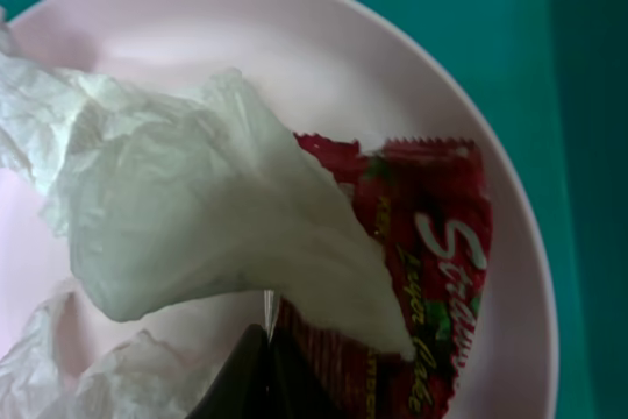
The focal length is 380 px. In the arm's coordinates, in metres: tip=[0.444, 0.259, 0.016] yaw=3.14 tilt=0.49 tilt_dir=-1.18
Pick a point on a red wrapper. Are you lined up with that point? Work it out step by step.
Red wrapper: at (413, 185)
Where the gripper would land: (271, 336)
Error right in the image ≈ 0.035 m
Error up in the image ≈ 0.040 m
Image right, in the arm's axes = (cos(yaw), sin(yaw)) = (cos(3.14), sin(3.14)) = (-1.000, 0.002)
Image up, in the arm's axes = (-sin(yaw), cos(yaw)) = (-0.002, -1.000)
Move = error right × image right + error up × image up = 0.035 × (-1.000, 0.002) + 0.040 × (-0.002, -1.000) = (-0.035, -0.040) m
Goal = tip + move = (0.444, 0.259) + (-0.035, -0.040) = (0.409, 0.219) m
Distance to move = √((-0.035)² + (-0.040)²) = 0.053 m
Lined up (within 0.02 m)? 0.053 ≥ 0.02, so no
